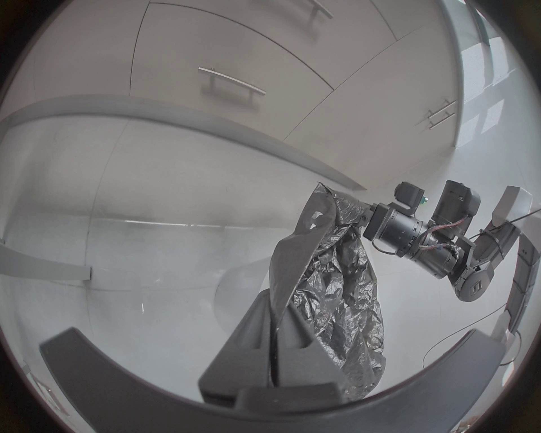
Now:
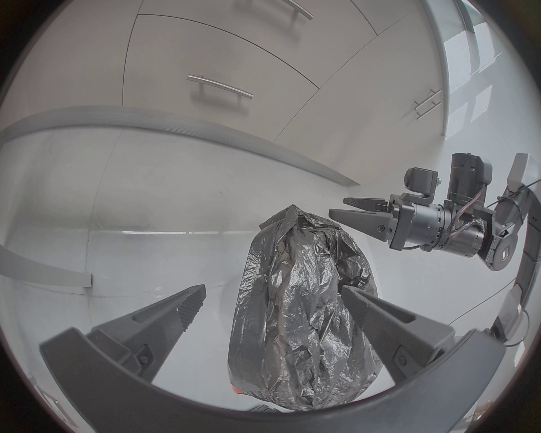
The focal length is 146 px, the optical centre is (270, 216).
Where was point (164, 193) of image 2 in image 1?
[169, 184]
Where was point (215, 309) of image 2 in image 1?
[212, 304]
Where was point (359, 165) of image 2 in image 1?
[367, 170]
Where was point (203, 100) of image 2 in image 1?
[214, 94]
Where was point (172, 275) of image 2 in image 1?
[171, 267]
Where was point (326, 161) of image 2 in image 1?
[334, 164]
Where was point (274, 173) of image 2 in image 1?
[281, 171]
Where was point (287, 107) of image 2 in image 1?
[299, 106]
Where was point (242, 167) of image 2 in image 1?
[249, 164]
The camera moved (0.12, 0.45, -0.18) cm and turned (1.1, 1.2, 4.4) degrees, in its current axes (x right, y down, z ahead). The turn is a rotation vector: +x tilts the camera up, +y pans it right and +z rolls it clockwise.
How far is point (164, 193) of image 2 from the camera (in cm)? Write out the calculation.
Same point in image 1: (169, 184)
Lens distortion: too large to triangulate
Depth ~ 30.1 cm
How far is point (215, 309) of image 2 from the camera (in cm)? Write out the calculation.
Same point in image 1: (212, 304)
Lens distortion: too large to triangulate
Depth ~ 26.7 cm
